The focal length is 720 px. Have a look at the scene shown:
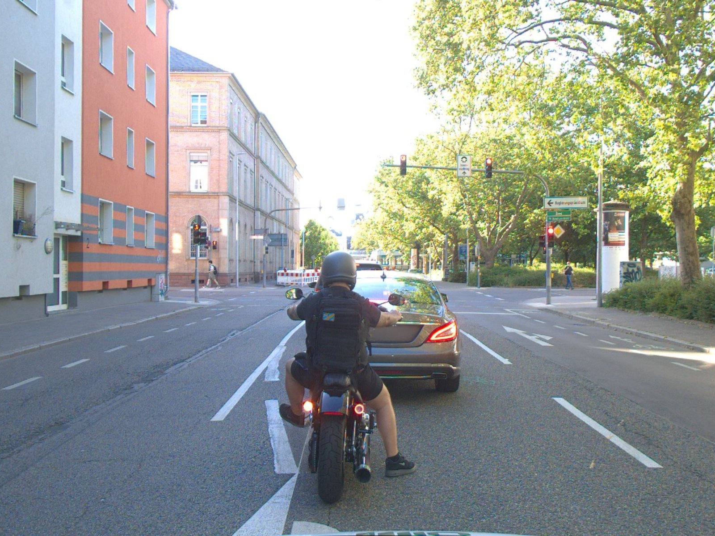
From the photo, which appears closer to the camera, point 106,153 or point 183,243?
point 106,153

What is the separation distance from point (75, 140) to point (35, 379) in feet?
42.5

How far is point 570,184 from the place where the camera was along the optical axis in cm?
4920

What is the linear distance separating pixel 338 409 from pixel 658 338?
46.4ft

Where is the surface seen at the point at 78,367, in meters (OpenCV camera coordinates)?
(-4.34, 1.48, 11.36)

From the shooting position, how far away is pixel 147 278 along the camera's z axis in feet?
93.3

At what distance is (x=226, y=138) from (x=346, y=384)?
1788 inches

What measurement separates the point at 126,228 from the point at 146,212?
8.50 ft

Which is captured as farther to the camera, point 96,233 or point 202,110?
point 202,110

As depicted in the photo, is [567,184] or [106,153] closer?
[106,153]

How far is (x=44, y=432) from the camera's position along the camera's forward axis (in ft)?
23.0

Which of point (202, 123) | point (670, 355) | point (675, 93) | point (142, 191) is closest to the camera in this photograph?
point (670, 355)

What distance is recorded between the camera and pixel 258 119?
199 ft

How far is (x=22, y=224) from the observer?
18.0 m

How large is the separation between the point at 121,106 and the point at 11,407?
62.5 feet

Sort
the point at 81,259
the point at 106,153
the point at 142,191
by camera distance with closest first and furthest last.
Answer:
the point at 81,259 → the point at 106,153 → the point at 142,191

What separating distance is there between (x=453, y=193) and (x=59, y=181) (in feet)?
134

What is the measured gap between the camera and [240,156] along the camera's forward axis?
53.7 meters

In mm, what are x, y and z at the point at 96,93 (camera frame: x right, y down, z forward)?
(-8249, -5262, 22985)

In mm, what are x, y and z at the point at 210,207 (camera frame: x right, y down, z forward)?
(-9799, -3841, 48383)

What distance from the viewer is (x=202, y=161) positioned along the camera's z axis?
48519mm

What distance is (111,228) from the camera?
24.7m

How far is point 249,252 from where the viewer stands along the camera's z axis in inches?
2270
